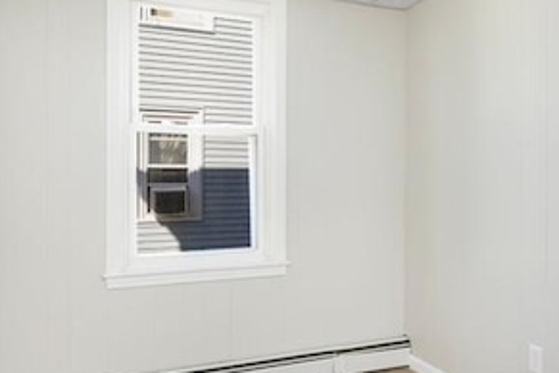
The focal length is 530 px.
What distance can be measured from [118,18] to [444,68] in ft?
6.36

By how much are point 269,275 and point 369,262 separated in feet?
2.36

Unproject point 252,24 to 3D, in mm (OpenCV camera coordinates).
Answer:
(-145, -1042, 3505)

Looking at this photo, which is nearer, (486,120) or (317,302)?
(486,120)

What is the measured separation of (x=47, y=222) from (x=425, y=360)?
2.42 meters

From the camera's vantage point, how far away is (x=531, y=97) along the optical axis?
2.54 metres

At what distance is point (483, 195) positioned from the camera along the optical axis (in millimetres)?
2882

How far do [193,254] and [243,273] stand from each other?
0.32 meters

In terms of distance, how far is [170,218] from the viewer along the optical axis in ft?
11.1

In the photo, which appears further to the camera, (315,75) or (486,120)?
(315,75)

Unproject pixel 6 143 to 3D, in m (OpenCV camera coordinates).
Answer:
(-1.37, -0.22, 2.96)

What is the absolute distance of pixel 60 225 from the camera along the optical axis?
305cm

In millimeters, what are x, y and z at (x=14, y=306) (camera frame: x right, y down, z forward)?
(-1340, 625, 2959)

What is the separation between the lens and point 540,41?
248 centimetres

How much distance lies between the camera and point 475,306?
2.94 m

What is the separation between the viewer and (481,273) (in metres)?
2.90

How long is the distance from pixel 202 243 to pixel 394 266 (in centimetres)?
132

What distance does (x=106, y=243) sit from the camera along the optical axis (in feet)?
10.2

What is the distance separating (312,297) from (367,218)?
66 centimetres

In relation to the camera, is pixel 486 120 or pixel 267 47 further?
pixel 267 47

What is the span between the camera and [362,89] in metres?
3.63
